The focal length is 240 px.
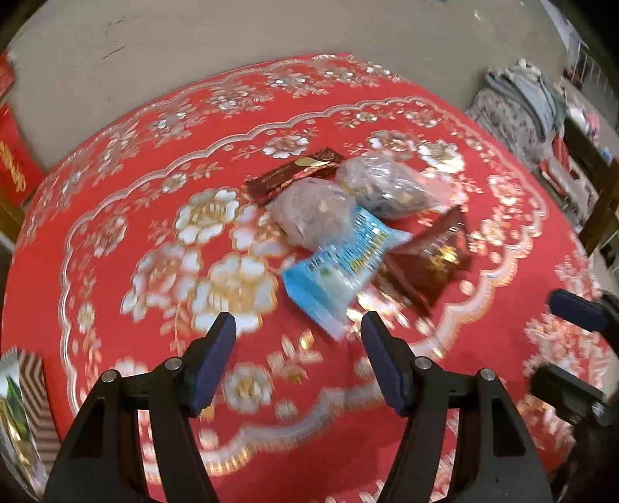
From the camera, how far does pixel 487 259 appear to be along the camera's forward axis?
0.154 meters

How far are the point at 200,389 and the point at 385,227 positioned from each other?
13.7cm

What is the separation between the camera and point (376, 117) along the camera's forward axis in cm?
25.8

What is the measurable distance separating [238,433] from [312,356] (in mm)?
66

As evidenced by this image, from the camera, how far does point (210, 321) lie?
0.142 metres

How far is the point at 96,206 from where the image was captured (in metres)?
0.206

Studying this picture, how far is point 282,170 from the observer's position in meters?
0.196

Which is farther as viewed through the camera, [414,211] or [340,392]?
[414,211]

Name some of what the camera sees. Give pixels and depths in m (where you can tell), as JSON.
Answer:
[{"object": "striped tray", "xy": [35, 387]}, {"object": "red flowered tablecloth", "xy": [116, 240], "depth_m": 0.178}, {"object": "dark red foil packet", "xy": [430, 259], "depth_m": 0.129}, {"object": "brown bar", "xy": [298, 174]}, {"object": "light blue packet", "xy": [341, 267], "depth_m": 0.134}]

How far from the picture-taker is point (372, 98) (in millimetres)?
288

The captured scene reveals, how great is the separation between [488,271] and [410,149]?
0.151m

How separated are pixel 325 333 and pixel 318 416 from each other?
0.051 meters

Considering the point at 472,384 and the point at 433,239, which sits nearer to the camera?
the point at 472,384

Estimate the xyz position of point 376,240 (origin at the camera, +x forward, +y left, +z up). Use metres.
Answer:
(0.143, -0.049, 0.009)

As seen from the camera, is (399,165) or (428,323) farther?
(399,165)

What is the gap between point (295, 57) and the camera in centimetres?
42.3

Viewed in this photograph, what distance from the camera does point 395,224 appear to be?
0.173 meters

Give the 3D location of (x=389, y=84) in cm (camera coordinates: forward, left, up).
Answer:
(32.8, -16.7, 30.8)
